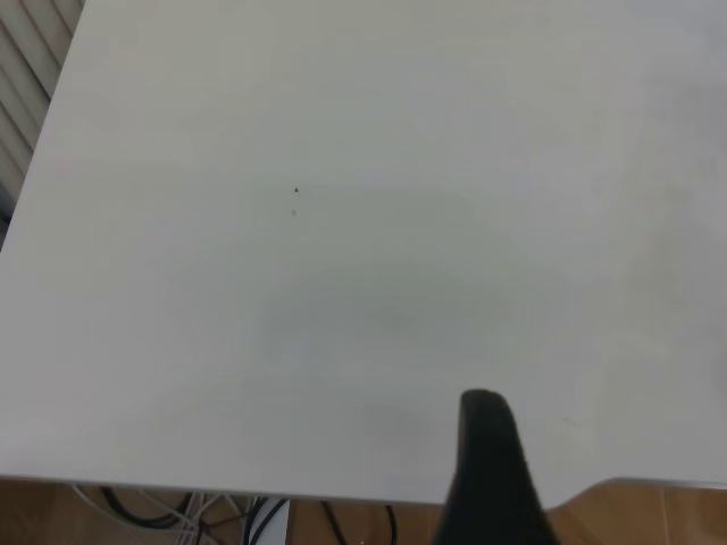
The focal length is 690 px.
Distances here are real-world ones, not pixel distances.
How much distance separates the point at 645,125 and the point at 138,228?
1.392ft

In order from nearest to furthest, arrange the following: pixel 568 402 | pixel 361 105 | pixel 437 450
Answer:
pixel 437 450 < pixel 568 402 < pixel 361 105

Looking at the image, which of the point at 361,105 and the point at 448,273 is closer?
the point at 448,273

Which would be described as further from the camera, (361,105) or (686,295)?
(361,105)

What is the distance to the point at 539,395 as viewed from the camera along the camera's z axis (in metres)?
0.487

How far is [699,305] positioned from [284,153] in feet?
1.124

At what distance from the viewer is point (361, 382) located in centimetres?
49.3

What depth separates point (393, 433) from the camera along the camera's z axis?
0.476 meters

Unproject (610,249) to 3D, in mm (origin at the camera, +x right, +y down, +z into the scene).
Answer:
(184, -24, 537)

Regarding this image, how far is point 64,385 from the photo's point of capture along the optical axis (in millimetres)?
495

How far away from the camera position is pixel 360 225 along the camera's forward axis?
549mm

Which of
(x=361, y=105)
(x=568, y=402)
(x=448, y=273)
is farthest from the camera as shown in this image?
(x=361, y=105)

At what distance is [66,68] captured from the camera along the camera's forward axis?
0.624 m

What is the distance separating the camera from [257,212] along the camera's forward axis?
55.6cm

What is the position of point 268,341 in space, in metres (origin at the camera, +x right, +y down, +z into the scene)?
(-0.075, 0.044, 0.507)

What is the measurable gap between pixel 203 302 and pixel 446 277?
7.24 inches

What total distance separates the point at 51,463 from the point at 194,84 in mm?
334

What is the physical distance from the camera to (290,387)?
49.2 centimetres

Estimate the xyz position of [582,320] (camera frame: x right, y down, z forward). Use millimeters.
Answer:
(154, 29, 511)

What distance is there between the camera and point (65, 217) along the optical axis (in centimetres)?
55.6

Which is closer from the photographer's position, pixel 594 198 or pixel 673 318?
pixel 673 318

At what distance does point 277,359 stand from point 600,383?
0.750 ft

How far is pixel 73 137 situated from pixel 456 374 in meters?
0.375
